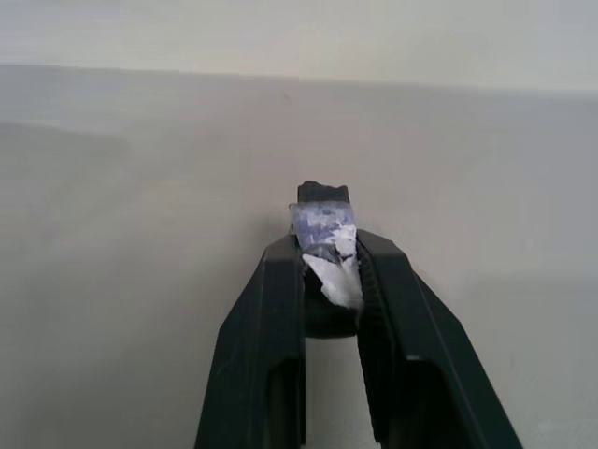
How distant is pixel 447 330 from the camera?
6.2cm

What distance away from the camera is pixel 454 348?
6.1 cm

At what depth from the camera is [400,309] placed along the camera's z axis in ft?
0.21

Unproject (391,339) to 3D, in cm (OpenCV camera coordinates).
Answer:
(1.6, 1.9, 6.1)

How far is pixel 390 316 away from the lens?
0.06 m

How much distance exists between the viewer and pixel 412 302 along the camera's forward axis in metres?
0.07

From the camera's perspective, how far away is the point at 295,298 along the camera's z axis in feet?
0.21

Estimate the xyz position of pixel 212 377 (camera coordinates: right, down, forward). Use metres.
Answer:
(-0.013, 0.025, 0.059)

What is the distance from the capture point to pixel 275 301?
65 mm

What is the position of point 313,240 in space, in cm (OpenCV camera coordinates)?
(0.4, 0.4, 8.4)

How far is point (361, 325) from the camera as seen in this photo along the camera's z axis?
2.92 inches

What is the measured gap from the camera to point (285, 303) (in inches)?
2.54
